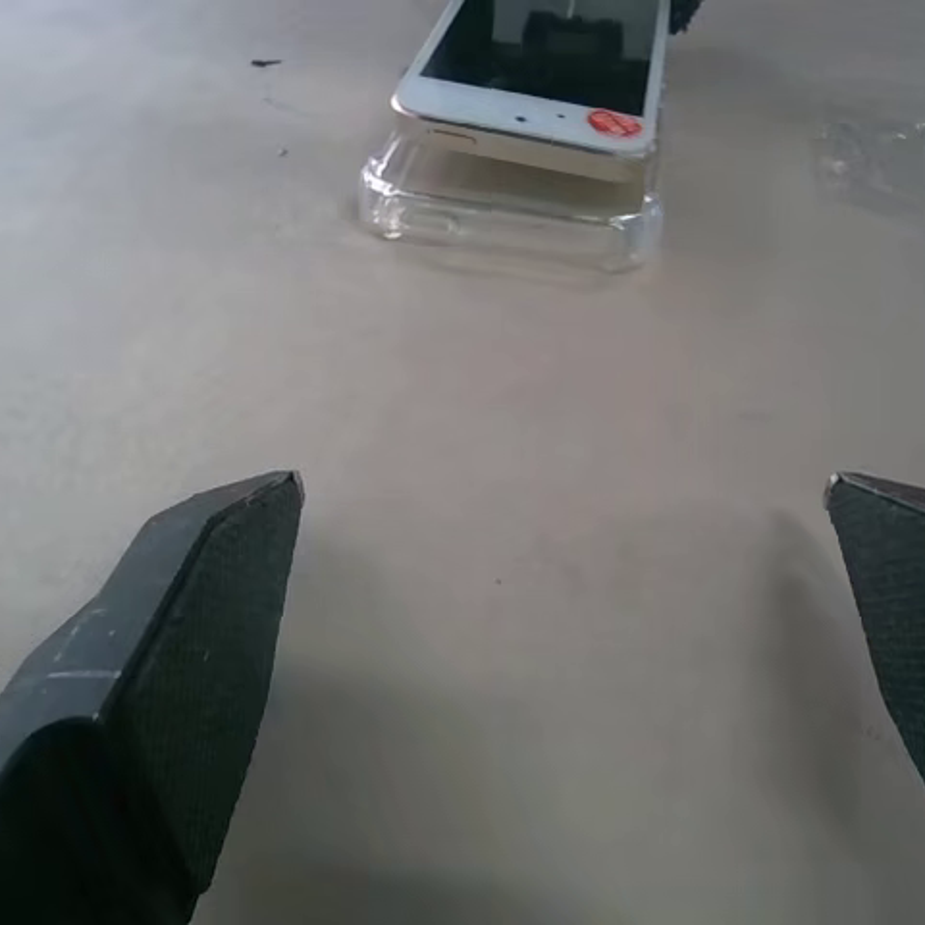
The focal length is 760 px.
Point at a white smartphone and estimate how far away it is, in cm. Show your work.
Position in the image: (550, 85)
Endpoints: (411, 67), (660, 92)
Size in the image = √((660 - 411)² + (92 - 67)²) = 250 px
Real size ≈ 5.4 cm
Distance = focal length · real size / size in the image = 760 · 5.4 / 250 = 16.4 cm
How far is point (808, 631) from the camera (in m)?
0.10
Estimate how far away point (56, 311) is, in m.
0.13
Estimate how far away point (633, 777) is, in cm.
8.7
